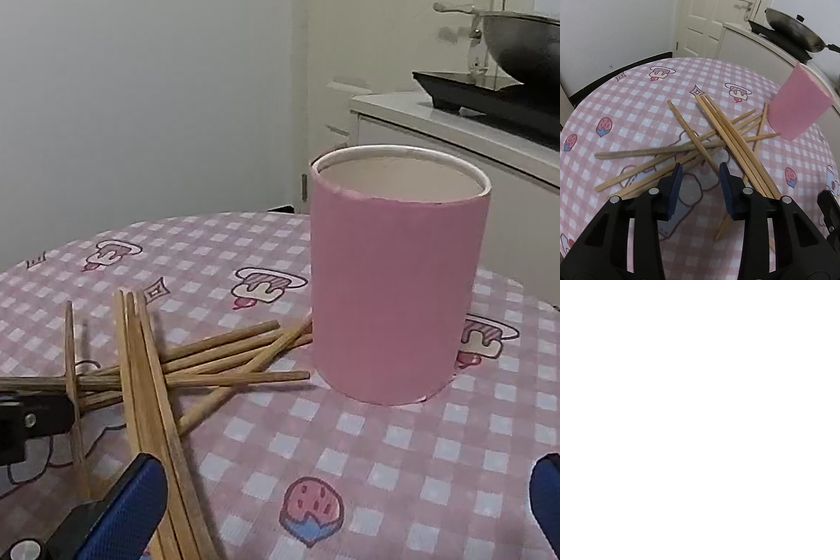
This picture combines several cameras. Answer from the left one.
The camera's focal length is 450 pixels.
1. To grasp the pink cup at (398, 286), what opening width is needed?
3 in
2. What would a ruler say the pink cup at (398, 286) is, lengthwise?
5 in
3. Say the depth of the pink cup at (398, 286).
7 in
